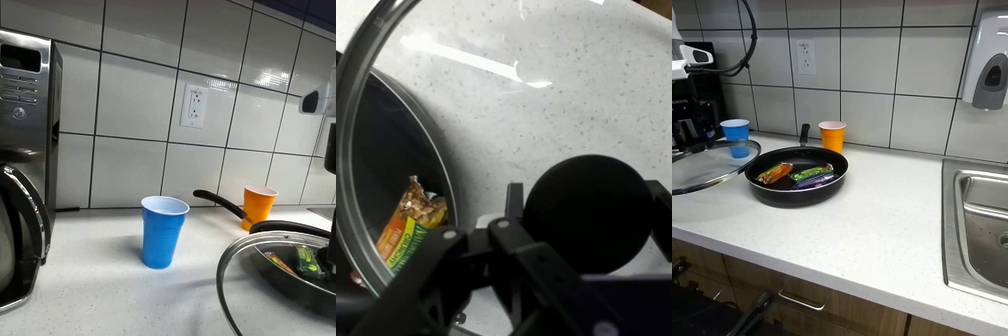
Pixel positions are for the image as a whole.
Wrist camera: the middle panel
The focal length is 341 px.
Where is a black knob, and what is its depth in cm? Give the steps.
Pixel: (588, 222)
Edges: (544, 173), (642, 248)
Span in pixels = √((642 − 544)² + (248 − 173)²) = 123 px
Actual span ≈ 5.5 cm
Distance = focal length × actual span / span in pixels = 341 × 5.5 / 123 = 15.2 cm
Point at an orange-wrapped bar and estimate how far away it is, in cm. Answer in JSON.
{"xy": [410, 226], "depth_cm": 29.8}
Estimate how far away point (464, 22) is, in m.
0.28
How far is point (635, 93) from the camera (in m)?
0.28
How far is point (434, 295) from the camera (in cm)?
9.6
